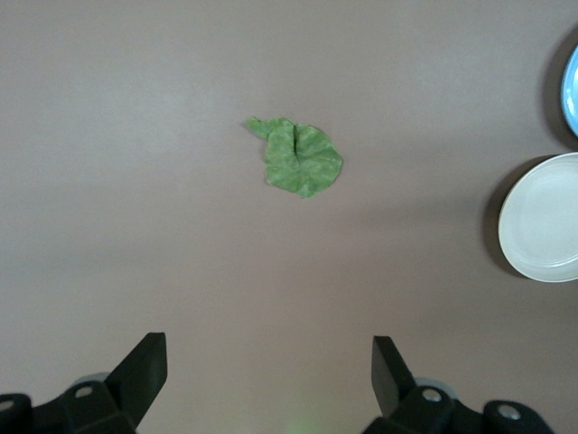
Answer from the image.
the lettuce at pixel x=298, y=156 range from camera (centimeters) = 51.0
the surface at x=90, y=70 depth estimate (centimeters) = 48.5
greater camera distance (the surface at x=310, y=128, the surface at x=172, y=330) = surface at x=172, y=330
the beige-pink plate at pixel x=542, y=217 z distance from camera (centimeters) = 52.6
